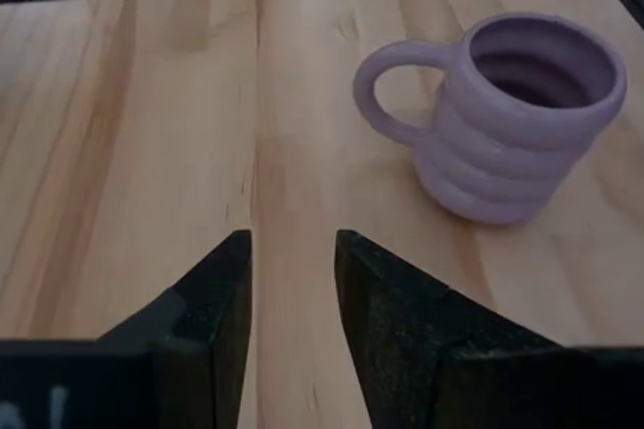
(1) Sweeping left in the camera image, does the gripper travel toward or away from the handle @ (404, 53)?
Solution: away from
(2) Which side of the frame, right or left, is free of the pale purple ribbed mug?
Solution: left
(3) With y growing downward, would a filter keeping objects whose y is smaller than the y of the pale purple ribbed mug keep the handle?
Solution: yes
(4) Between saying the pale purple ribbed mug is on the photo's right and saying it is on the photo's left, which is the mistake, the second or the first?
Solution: the second
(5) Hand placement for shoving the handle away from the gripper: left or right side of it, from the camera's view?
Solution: left
